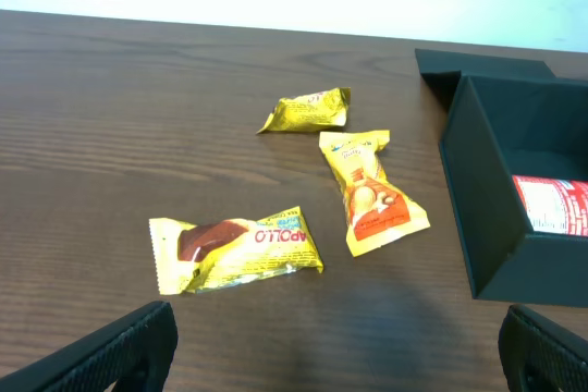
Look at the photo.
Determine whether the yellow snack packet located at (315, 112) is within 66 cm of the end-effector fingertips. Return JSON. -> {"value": true}
